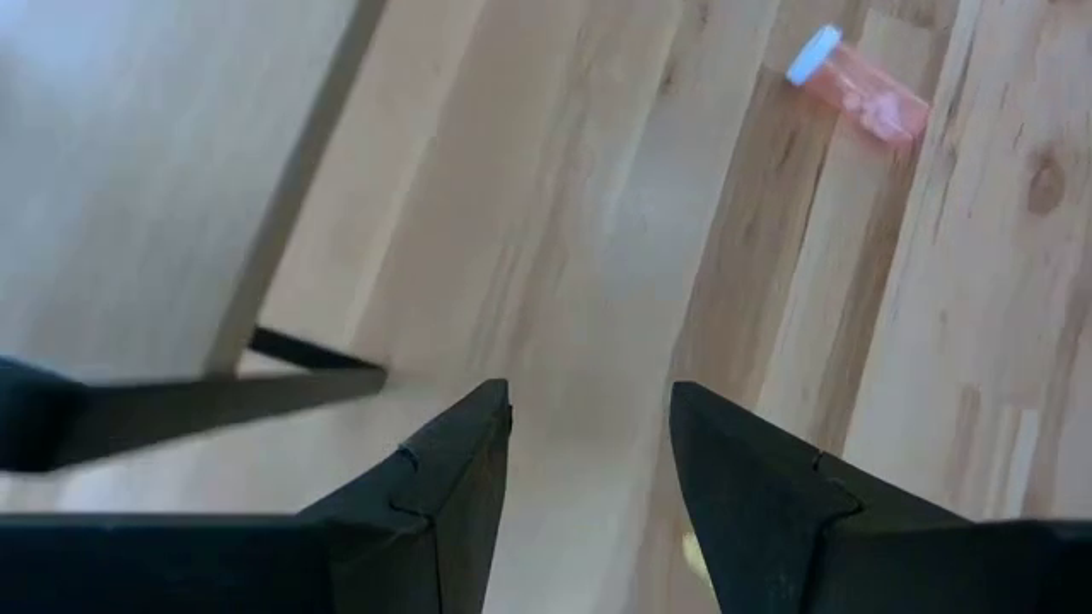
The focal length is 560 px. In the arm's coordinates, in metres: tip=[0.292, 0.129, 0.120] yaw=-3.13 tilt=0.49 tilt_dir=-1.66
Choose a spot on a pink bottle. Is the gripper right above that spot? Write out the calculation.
Pink bottle: at (831, 70)
Spot straight below the gripper: (558, 398)
Offset right in the picture ≈ 0.132 m
Offset up in the picture ≈ 0.154 m
Picture right, in the arm's axes = (cos(yaw), sin(yaw)) = (cos(-3.13), sin(-3.13)) = (-1.000, -0.012)
Picture up, in the arm's axes = (-sin(yaw), cos(yaw)) = (0.012, -1.000)
Move = offset right × picture right + offset up × picture up = 0.132 × (-1.000, -0.012) + 0.154 × (0.012, -1.000) = (-0.130, -0.156) m
Target = tip + move = (0.292, 0.129) + (-0.130, -0.156) = (0.162, -0.027) m
Distance to move = √((-0.130)² + (-0.156)²) = 0.203 m
Lined up (within 0.02 m)? 0.203 ≥ 0.02, so no
